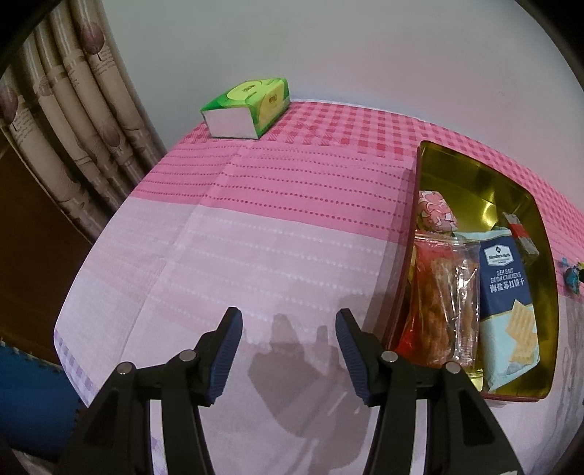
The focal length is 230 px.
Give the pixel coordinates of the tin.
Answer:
(475, 172)

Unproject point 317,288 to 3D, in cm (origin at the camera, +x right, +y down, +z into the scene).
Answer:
(2.3, 2.9, 17.4)

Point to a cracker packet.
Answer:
(506,303)

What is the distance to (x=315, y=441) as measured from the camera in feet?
0.370

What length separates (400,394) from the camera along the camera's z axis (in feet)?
0.174

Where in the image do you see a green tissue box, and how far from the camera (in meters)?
(248, 108), 0.257 meters

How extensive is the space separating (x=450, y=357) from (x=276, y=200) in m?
0.206

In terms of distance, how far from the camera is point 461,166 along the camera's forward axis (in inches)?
7.28

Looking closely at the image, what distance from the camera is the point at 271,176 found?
24.9cm

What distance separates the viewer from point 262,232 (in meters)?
0.208

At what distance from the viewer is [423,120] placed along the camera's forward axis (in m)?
0.303

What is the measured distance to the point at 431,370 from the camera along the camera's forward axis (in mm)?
65

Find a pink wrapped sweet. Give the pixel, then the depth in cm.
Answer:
(436, 212), 16.6 cm

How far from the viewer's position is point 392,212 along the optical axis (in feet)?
0.668

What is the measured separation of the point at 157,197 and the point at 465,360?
356mm

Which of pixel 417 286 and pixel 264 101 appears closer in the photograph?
pixel 417 286

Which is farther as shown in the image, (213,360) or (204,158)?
(204,158)

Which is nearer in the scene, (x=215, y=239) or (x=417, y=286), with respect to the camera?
(x=417, y=286)

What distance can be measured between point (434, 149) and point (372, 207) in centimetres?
10.5

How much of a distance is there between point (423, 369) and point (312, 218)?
165 millimetres

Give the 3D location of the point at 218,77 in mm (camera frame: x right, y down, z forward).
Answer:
(-157, -391, 376)
